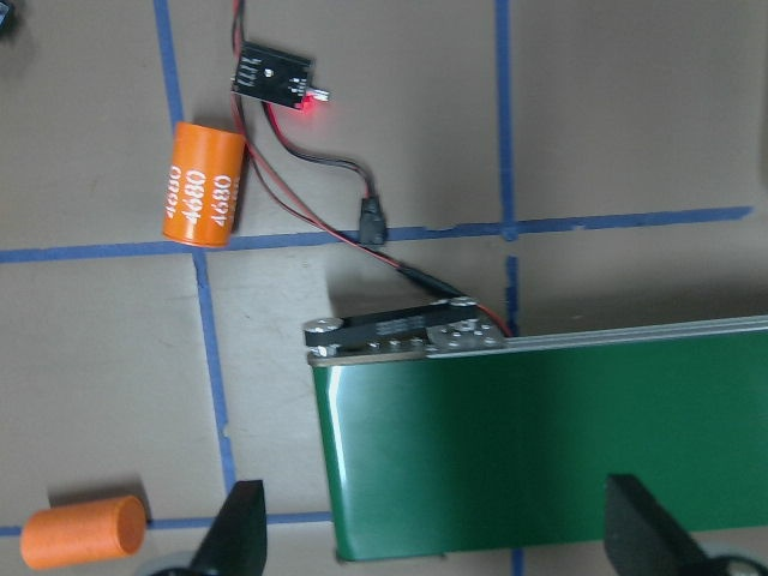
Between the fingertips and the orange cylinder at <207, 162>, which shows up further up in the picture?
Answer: In the picture, the orange cylinder at <207, 162> appears further up.
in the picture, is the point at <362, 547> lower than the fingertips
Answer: Yes.
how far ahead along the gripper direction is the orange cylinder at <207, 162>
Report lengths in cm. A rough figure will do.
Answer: Roughly 21 centimeters ahead of the tips.
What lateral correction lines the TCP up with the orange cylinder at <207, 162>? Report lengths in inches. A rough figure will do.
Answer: It's 5 inches left.
